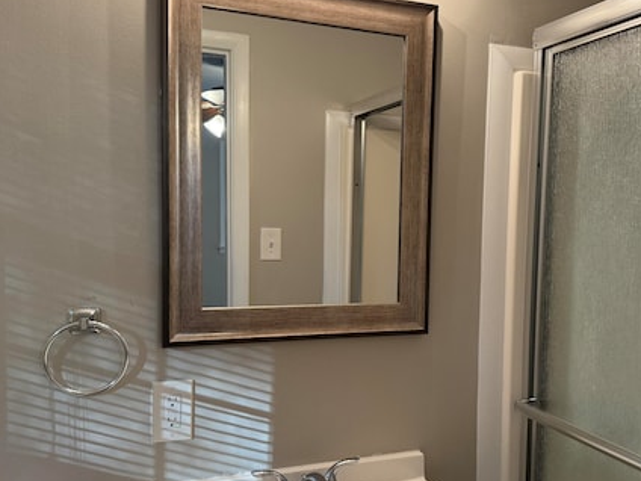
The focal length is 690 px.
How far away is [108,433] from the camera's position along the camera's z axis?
1427mm

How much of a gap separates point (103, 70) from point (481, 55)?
0.86 metres

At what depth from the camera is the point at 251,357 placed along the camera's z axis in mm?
1507

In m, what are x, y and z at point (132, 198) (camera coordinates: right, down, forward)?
(-0.37, -0.08, 1.42)

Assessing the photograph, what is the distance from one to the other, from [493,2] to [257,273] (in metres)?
0.87

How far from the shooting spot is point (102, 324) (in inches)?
55.3

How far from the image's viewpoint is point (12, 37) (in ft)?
4.42

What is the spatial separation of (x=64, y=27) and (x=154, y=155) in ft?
0.92

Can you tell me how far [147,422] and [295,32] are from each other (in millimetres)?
880

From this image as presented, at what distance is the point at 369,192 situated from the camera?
5.15 ft

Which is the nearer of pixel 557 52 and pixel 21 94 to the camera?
pixel 21 94

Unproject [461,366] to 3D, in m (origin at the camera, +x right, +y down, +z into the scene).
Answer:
(0.35, 0.31, 1.67)

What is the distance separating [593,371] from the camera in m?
1.52

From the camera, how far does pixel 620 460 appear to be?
1.40 metres

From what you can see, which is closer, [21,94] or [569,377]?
[21,94]

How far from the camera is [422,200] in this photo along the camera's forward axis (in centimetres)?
159

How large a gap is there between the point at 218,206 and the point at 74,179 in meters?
0.28

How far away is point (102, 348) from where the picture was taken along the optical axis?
4.65ft

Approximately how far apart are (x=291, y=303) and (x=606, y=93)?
33.1 inches

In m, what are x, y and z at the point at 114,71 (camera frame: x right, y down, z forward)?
(-0.40, -0.33, 1.40)
